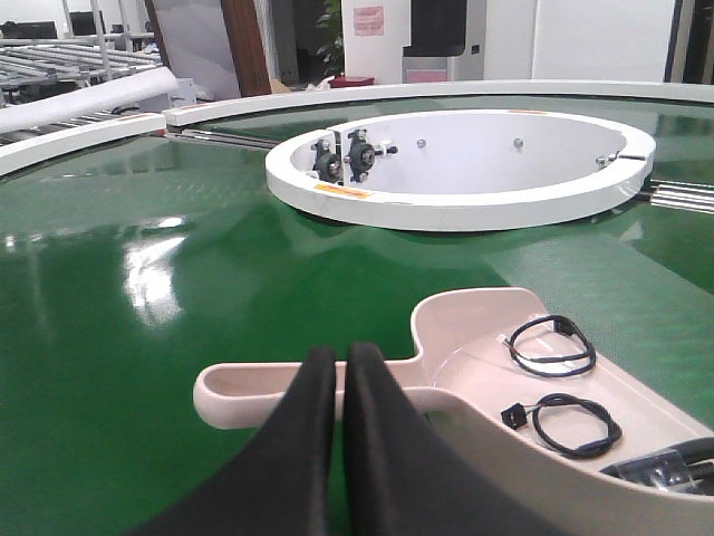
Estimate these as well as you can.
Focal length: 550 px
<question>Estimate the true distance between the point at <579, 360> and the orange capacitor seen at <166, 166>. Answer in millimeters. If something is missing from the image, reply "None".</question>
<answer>None</answer>
<question>Where in the image can you see the dustpan handle? If something is missing from the image, reply "None".</question>
<answer><252, 392></answer>
<question>As seen in the photo, which lies farther from the camera: the point at <623, 459> or the point at <374, 306>?</question>
<answer>The point at <374, 306>.</answer>
